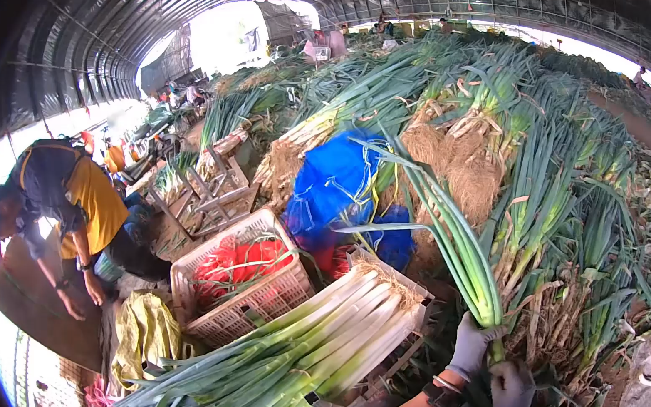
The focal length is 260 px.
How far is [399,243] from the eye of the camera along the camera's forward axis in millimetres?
1092

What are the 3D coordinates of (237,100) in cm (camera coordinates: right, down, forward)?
(-91.3, -104.3, 234.8)

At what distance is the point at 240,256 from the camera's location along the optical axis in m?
1.010

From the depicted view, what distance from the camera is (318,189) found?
116.8cm

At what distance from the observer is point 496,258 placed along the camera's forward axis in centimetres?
78.9

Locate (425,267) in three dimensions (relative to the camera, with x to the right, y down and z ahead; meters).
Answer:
(0.415, 0.264, 0.982)

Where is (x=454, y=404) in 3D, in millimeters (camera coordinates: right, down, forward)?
(188, 311, 265)

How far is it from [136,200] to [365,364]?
244.7cm

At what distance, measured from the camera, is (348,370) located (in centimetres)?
49.8

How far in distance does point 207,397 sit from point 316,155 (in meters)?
1.112

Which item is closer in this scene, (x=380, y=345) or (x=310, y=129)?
(x=380, y=345)

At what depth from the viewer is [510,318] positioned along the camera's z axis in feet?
1.995

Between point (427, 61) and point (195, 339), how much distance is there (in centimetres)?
227.7

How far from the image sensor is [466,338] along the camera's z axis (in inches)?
13.07

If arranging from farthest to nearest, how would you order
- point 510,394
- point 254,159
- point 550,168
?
point 254,159 → point 550,168 → point 510,394

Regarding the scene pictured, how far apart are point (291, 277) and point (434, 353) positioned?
20.92 inches

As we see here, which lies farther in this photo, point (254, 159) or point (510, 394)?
point (254, 159)

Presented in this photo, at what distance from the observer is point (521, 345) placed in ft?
1.756

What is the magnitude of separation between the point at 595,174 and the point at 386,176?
1251 mm

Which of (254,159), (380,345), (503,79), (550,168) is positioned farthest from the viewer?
(254,159)

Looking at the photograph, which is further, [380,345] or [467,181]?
[467,181]

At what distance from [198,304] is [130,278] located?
1015mm

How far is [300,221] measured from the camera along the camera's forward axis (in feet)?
3.811
